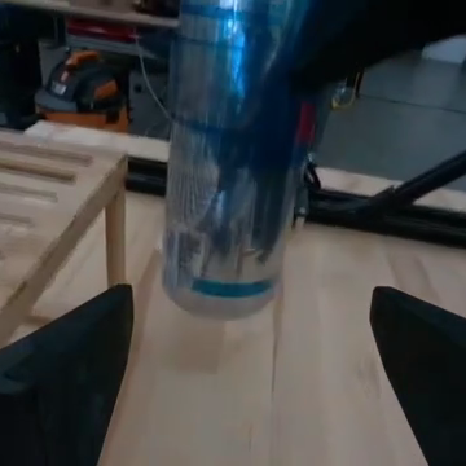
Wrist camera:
Query: To point my fingers straight at the can at (228, 168), up or down in my image?
Result: up
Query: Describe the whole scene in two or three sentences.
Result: A clear, shiny cylindrical container with blue tones is in the middle of the view, over a pale wooden surface. A slatted wooden rack stands on the left, and dark gripper jaws come in from both lower sides. Behind are a black bar, an orange and black machine and a grey floor.
Query: How much more must the gripper move forward for its fingers to be level with the can at (228, 168)?
Result: 2.3 inches
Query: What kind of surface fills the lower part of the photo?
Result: It is a light-coloured wooden surface made of planks.
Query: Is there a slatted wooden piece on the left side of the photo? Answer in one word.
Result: Yes
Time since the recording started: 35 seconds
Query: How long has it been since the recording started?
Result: It has been 35 seconds since the recording started.
